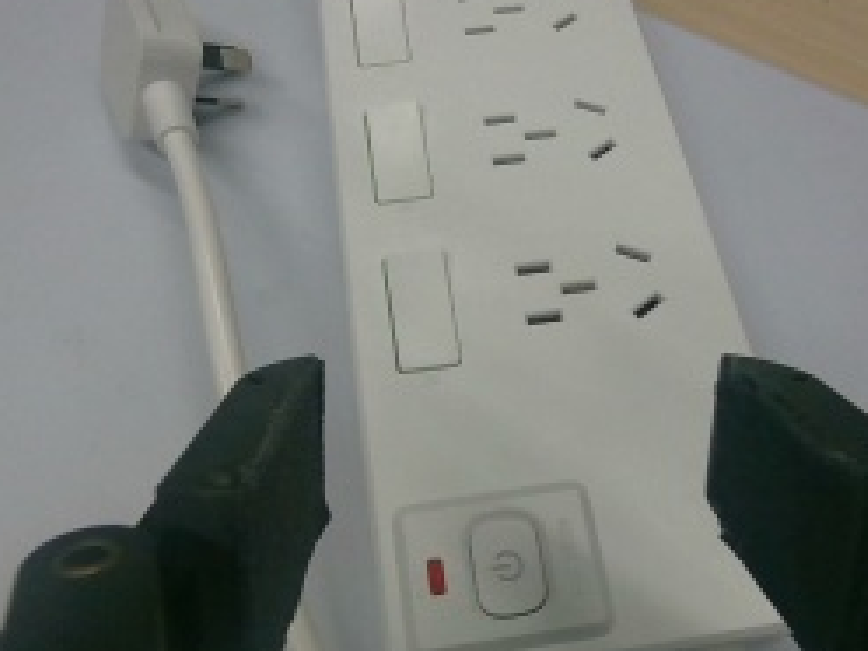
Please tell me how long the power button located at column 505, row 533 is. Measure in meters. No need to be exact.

0.02 m

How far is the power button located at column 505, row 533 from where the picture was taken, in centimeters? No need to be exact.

14 cm

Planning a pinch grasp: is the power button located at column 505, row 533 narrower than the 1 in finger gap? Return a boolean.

true

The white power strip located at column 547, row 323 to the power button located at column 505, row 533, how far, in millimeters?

47 mm

